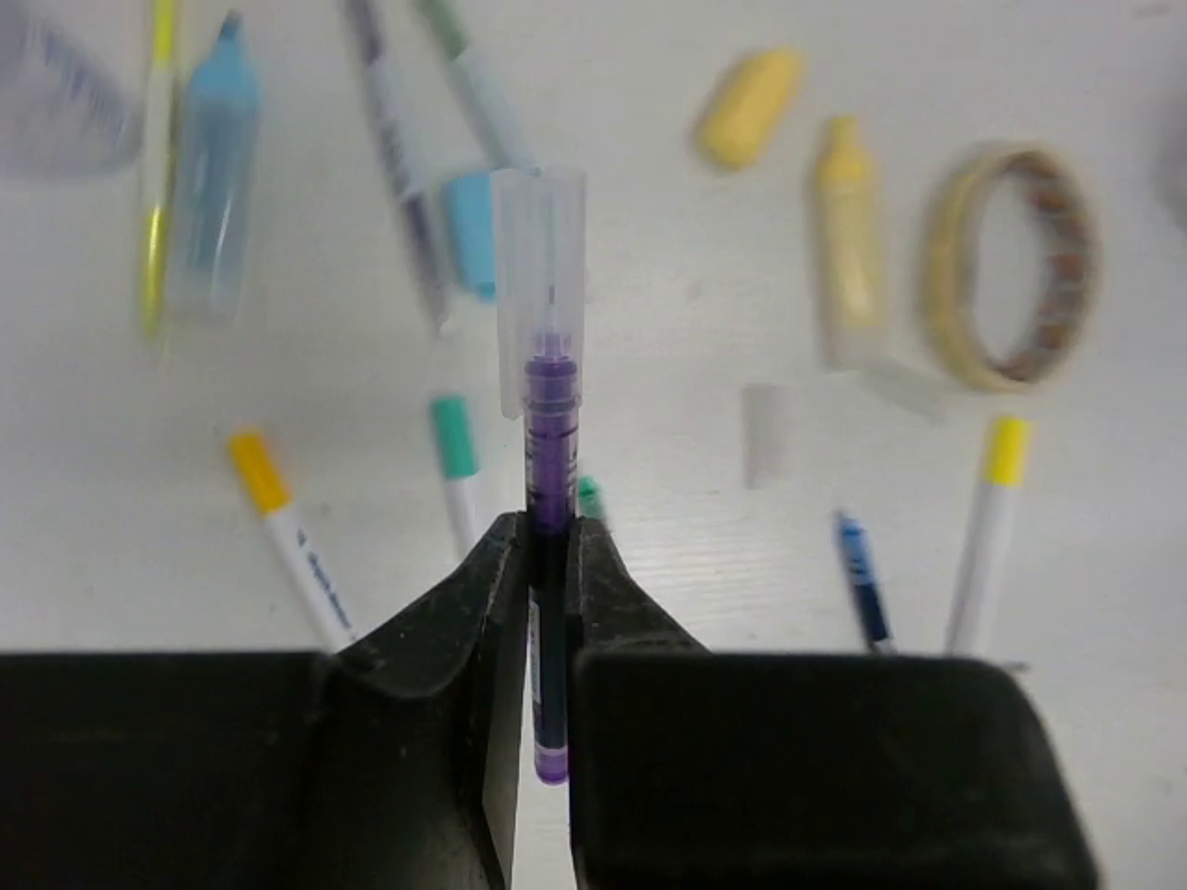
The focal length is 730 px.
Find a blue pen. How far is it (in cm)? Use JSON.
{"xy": [859, 566], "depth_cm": 32.0}
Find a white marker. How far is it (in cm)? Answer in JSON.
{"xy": [266, 486], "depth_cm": 26.7}
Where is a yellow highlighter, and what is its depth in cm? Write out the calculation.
Pixel: (735, 130)
Edges: (717, 162), (781, 49)
Apparent size = √((781 - 717)² + (162 - 49)²) = 130 px
Actual size ≈ 4.8 cm
Depth = focal length × actual size / apparent size = 730 × 4.8 / 130 = 27.0 cm
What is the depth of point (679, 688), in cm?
3.3
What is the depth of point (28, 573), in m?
0.261
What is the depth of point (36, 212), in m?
0.249
